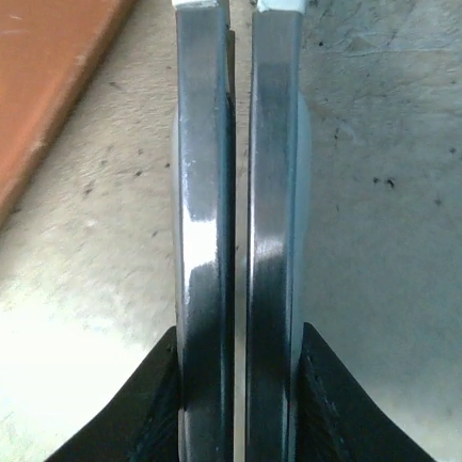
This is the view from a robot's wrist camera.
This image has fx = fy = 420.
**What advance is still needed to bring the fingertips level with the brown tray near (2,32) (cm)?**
approximately 4.3cm

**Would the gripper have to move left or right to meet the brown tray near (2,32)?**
left

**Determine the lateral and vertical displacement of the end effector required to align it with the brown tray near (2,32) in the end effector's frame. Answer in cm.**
6.1cm left / 6.3cm up

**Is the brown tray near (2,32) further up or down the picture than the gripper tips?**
up

